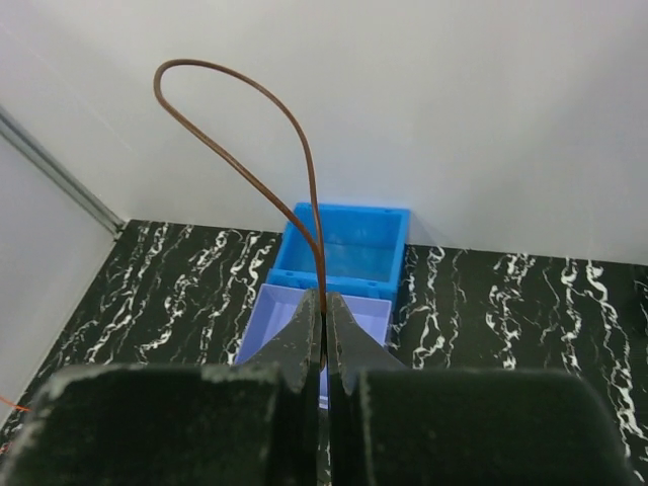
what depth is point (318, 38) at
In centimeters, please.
45 centimeters
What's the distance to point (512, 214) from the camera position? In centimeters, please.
62 centimeters
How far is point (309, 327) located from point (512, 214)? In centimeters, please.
60 centimeters
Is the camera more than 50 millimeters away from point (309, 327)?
yep
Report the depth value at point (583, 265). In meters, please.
0.66 meters
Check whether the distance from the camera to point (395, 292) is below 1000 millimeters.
yep
